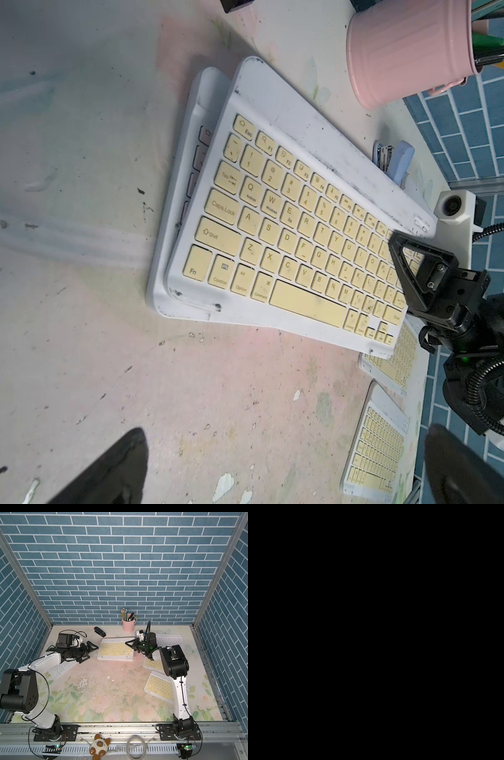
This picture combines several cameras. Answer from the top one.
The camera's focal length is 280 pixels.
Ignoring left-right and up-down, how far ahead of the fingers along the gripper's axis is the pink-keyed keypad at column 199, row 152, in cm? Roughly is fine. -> about 13 centimeters
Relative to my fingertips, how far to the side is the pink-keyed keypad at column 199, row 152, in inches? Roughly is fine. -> 2 inches left
